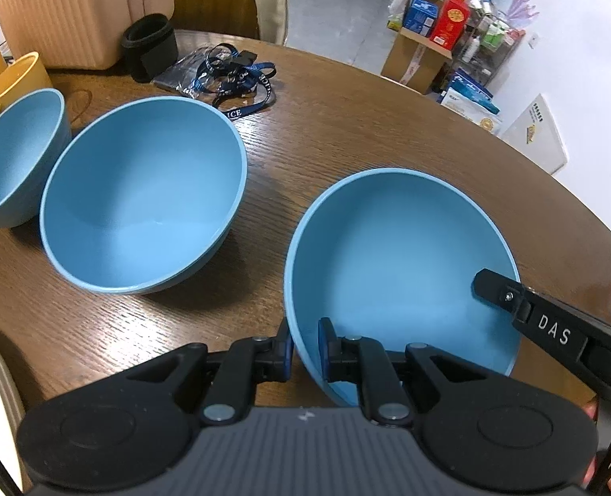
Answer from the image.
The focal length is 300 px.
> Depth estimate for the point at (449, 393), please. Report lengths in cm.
6.2 cm
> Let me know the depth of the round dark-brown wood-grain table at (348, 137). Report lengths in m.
0.297 m
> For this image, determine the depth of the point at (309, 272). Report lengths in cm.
16.9 cm
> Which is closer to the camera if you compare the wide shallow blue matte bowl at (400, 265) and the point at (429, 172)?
the wide shallow blue matte bowl at (400, 265)
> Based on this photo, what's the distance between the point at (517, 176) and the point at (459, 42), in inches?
60.5 in
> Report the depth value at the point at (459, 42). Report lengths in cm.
124.6 cm
